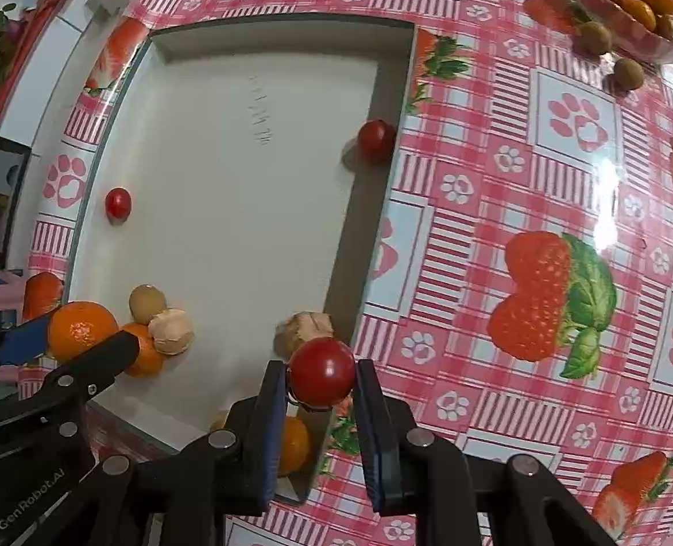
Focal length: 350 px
Operator: Tell me: the red cherry tomato seen at x=320, y=370 or the surface at x=502, y=459, which is nearer the camera? Answer in a sentence.
Robot: Of the red cherry tomato seen at x=320, y=370 and the surface at x=502, y=459, the one in front from the camera's view is the red cherry tomato seen at x=320, y=370.
Operator: What's the depth of the surface at x=472, y=233 in this frame? Answer in a sentence.
Robot: Relative to the camera, the surface at x=472, y=233 sits at a depth of 19.4cm.
Operator: Which one is more distant from the lens: the surface at x=183, y=441 or the surface at x=75, y=58? Answer in a sentence.
Robot: In this photo, of the surface at x=183, y=441 and the surface at x=75, y=58, the more distant one is the surface at x=75, y=58.
Operator: How distant is the surface at x=472, y=233 from the red cherry tomato seen at x=320, y=370? Answer in a sentence.
Robot: In the real scene, the red cherry tomato seen at x=320, y=370 and the surface at x=472, y=233 are separated by 13.2cm, point to point.
Operator: Farther one, the surface at x=215, y=330 or the surface at x=64, y=393? Answer in a sentence.
Robot: Of the surface at x=215, y=330 and the surface at x=64, y=393, the one sitting further away is the surface at x=215, y=330.
